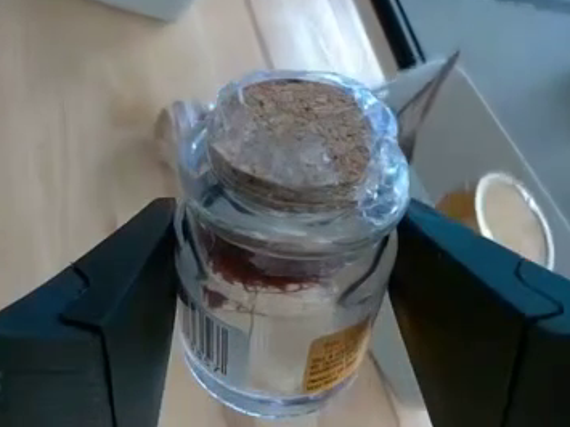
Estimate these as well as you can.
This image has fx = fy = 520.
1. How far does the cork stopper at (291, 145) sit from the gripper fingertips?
It measures 1.3 inches.
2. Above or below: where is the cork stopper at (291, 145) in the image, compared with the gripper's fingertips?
In the image, the cork stopper at (291, 145) is above the gripper's fingertips.
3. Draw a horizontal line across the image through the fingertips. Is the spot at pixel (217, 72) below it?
No.
